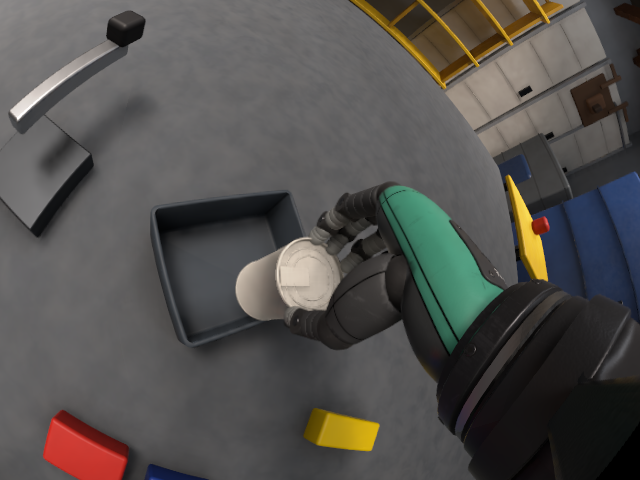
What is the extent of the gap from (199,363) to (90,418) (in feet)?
0.520

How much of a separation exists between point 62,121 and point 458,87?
4676 mm

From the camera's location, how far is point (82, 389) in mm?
173

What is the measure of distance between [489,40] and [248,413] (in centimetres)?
433.0

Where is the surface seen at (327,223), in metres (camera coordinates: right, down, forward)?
(0.005, -0.012, 0.193)

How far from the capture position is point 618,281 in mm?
1377

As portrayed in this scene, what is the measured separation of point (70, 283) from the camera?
0.202 metres

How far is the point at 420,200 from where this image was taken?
0.375 feet

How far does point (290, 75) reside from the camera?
520 millimetres

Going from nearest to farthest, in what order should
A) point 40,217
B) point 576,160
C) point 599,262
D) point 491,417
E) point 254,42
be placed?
point 491,417 < point 40,217 < point 254,42 < point 599,262 < point 576,160

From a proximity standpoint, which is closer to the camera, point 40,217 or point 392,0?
point 40,217

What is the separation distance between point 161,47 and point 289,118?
30.1 cm

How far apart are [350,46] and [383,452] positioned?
114.9 cm

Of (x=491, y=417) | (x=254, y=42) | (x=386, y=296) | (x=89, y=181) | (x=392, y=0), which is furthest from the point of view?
(x=392, y=0)

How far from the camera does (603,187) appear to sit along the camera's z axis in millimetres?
1844

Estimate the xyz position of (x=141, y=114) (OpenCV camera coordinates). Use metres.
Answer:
(-0.265, -0.186, 0.302)

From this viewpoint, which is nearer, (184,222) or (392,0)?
(184,222)

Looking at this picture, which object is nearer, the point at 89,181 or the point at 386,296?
the point at 386,296

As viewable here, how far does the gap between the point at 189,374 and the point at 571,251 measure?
3.438 m

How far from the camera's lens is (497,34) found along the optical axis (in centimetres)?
226.6

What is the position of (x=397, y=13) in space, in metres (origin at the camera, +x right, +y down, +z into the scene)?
(1.194, -3.489, 2.931)

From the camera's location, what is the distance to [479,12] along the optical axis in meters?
2.267

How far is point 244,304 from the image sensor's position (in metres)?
0.237
